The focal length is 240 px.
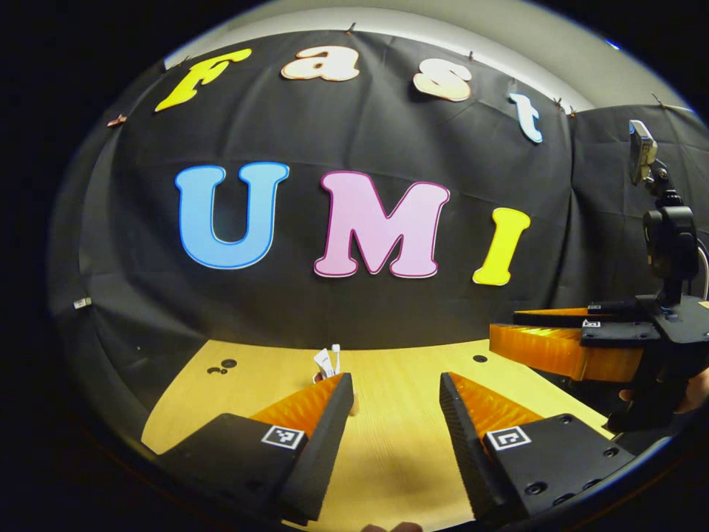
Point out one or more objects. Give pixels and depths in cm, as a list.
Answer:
- desktop [399,442]: 35.7 cm

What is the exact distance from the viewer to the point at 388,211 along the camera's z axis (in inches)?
24.34

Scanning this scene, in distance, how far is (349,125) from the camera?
1.783 feet

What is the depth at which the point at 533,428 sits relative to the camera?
0.154ft

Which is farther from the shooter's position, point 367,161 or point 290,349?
point 290,349

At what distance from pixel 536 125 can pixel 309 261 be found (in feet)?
3.25

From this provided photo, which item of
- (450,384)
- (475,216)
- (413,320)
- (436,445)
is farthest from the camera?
(413,320)

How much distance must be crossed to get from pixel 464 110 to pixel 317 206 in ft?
1.90

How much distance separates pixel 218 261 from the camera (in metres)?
0.59

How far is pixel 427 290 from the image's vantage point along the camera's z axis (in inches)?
27.84

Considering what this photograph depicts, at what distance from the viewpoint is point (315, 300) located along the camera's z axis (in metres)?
0.68

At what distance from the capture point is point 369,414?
0.45m

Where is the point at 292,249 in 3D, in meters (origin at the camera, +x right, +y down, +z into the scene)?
(-0.169, -0.050, 0.619)

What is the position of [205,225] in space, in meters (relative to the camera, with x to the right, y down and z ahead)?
(-0.420, -0.126, 0.557)

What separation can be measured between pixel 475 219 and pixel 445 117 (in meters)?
0.38

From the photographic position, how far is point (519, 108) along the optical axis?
0.52m

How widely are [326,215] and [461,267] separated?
44.9 cm

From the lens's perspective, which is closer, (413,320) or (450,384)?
(450,384)
